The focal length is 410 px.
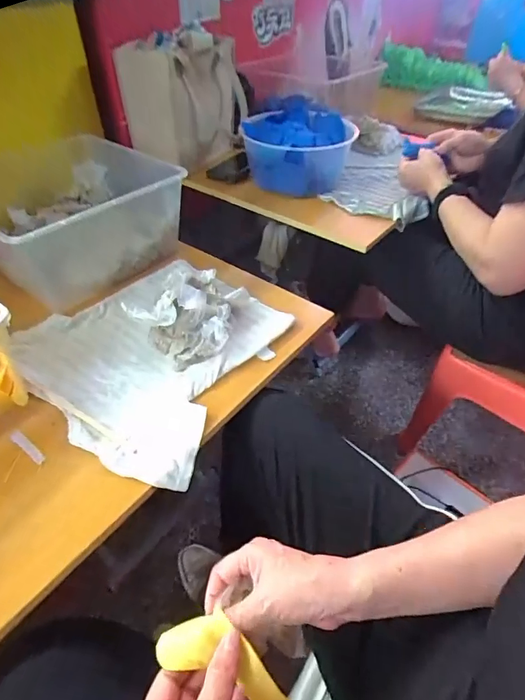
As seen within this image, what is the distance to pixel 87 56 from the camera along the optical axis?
2.560 feet

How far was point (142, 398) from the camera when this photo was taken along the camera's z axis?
50.0 cm

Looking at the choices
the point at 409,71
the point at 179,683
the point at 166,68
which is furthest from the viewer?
the point at 409,71

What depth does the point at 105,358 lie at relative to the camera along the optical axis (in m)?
0.56

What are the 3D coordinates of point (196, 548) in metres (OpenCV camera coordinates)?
(-0.132, 0.397, 0.818)

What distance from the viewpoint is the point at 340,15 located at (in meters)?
1.29

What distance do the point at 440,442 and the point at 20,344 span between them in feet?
3.12

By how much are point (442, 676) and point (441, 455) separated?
810 millimetres

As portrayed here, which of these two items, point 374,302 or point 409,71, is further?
point 409,71

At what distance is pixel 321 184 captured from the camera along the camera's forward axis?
34.23 inches

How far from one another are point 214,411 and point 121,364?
0.489 ft

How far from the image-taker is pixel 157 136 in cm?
88.2

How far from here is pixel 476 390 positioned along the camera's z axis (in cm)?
77.6

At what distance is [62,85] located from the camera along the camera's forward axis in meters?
0.83

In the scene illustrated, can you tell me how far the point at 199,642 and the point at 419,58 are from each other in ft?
5.76

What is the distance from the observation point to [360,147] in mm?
982

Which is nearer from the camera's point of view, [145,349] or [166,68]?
[145,349]

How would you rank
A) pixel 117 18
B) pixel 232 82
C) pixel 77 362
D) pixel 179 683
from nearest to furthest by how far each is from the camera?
1. pixel 179 683
2. pixel 77 362
3. pixel 232 82
4. pixel 117 18

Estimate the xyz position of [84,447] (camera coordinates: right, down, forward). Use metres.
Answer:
(-0.195, 0.107, 0.449)

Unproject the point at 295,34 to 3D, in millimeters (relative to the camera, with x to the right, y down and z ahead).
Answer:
(94, -903, 1176)

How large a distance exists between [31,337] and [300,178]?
593 mm

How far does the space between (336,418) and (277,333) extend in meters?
0.57

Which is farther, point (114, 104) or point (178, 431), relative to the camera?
point (114, 104)
